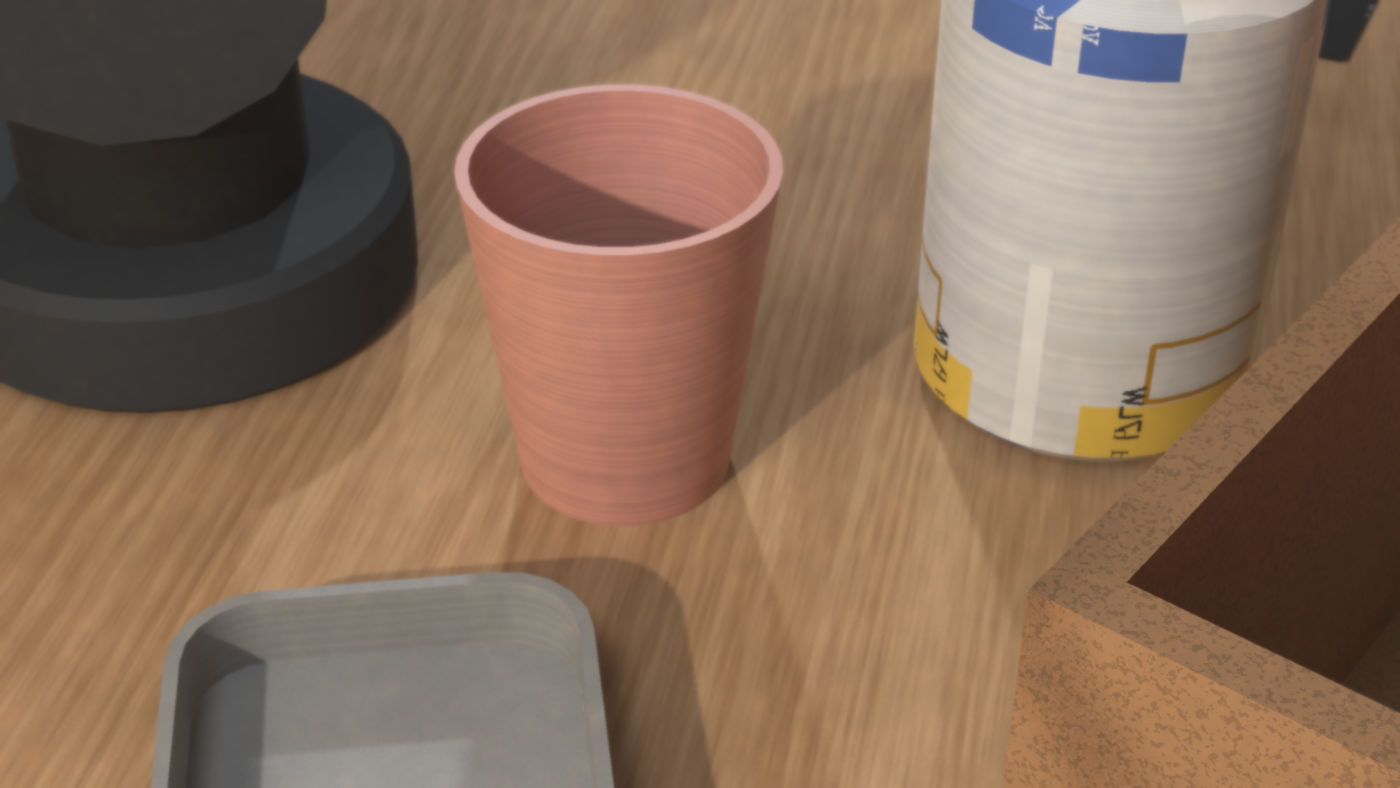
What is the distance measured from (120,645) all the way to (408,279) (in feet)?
0.470

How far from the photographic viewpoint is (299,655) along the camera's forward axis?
1.537 ft

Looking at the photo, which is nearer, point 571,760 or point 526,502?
point 571,760

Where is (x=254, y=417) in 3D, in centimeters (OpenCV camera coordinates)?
(-11.3, 0.6, 54.2)

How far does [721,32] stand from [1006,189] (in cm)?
24.0

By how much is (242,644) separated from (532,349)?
0.090 meters

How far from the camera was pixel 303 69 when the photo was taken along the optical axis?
68.7cm

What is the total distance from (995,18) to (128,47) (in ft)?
0.645

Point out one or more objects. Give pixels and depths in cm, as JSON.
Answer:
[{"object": "cup", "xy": [621, 321], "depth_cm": 46.3}]

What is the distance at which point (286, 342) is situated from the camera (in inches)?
21.29

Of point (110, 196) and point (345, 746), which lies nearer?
point (345, 746)

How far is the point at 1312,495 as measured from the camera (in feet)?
1.257

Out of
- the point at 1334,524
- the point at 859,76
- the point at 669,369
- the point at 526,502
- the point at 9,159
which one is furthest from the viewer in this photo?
the point at 859,76

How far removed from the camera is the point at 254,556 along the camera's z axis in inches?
19.70

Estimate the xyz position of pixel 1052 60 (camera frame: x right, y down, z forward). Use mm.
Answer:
(76, -72, 464)

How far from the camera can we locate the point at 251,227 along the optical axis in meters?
0.549

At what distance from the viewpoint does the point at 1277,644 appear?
40.5cm

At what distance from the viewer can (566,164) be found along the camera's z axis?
0.512 meters
